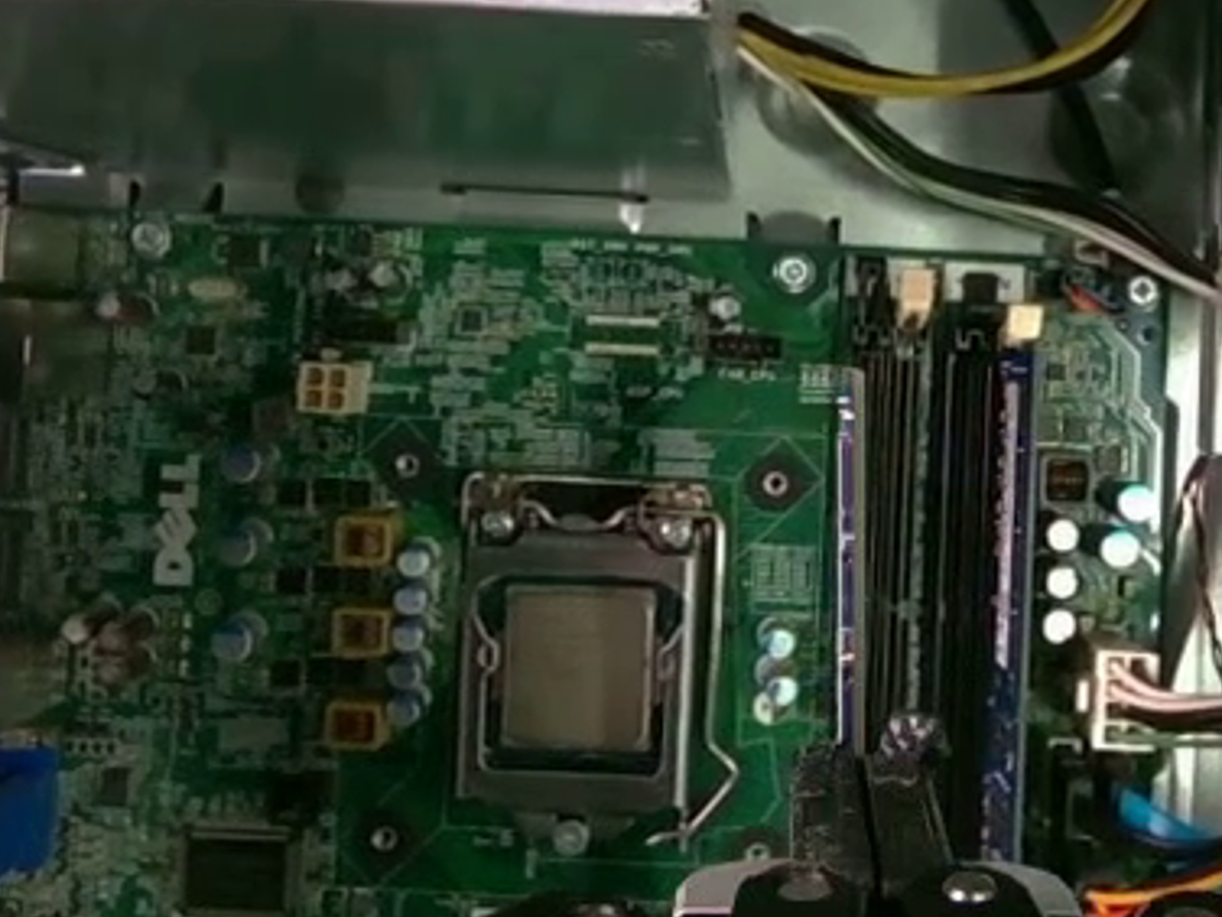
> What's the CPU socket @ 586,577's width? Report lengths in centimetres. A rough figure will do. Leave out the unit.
5
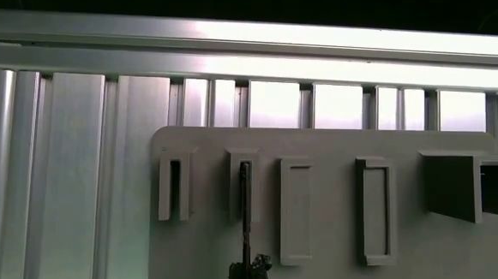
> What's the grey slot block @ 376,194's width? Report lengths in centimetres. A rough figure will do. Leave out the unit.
2
